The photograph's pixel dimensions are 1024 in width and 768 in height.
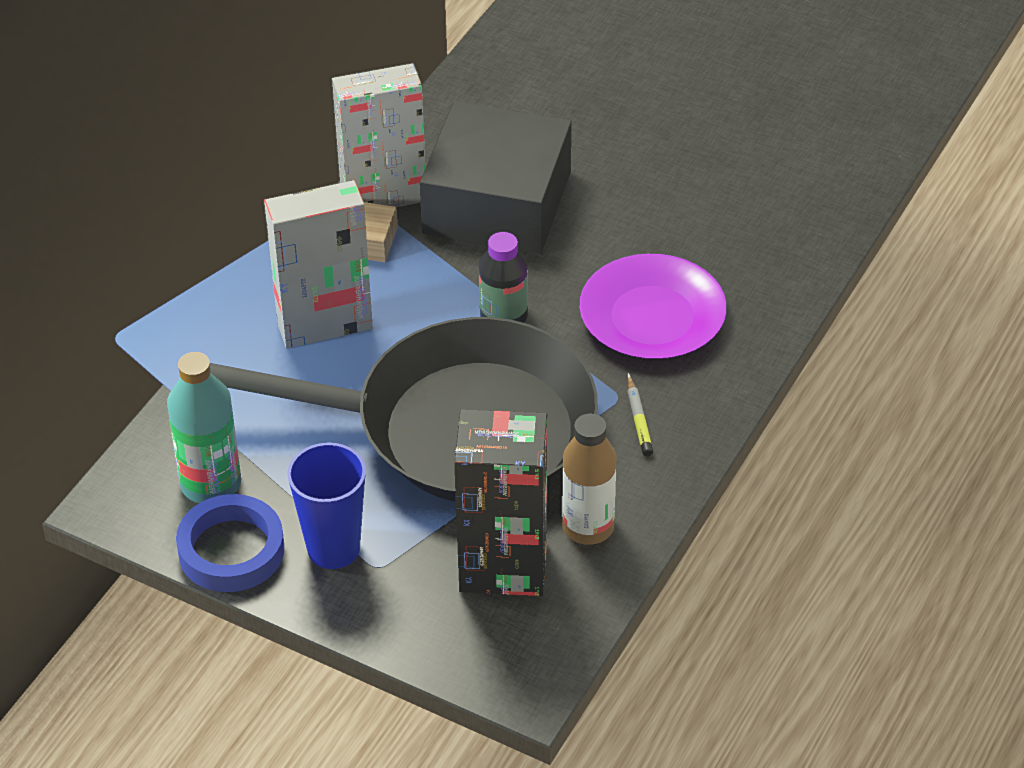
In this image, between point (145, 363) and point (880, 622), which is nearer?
point (145, 363)

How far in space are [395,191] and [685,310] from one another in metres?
0.354

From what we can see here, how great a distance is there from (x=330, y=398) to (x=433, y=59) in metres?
1.348

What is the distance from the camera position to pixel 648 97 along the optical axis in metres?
2.977

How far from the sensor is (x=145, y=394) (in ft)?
11.142

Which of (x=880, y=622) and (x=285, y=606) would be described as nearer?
(x=285, y=606)

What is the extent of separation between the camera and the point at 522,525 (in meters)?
2.405

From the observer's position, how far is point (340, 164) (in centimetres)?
282.2

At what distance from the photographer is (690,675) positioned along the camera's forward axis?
11.142 ft

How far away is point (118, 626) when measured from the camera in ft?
11.349

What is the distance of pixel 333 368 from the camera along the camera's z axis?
268.8cm

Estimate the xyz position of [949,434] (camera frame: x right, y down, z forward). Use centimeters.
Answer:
(62.5, 7.2, 368.1)

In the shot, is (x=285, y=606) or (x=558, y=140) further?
(x=558, y=140)

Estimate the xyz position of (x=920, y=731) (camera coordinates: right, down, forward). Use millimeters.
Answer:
(529, 450, 3332)

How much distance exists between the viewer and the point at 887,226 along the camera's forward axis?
283.6 cm

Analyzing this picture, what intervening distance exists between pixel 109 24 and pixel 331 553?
823mm

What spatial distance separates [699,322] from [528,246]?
0.701 ft
